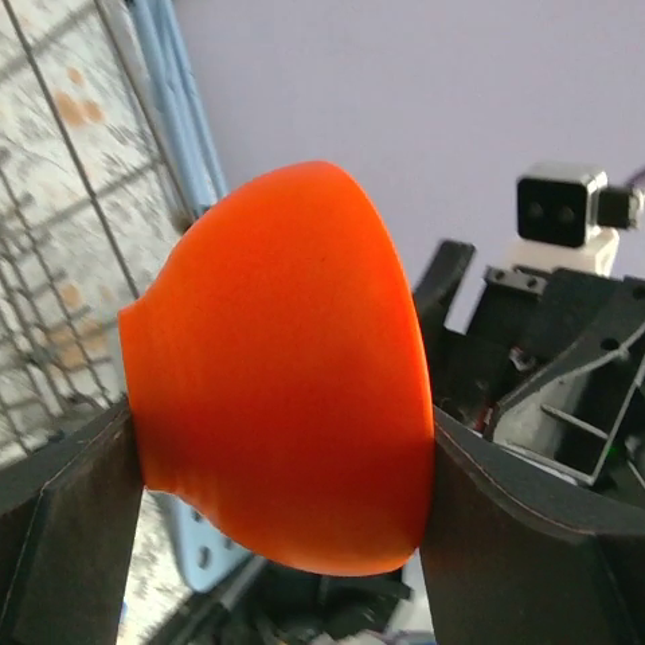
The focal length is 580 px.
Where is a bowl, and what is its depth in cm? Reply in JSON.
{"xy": [286, 363], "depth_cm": 11.7}
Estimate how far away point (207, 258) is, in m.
0.13
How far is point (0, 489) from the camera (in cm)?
8.4
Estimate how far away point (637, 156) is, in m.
0.67
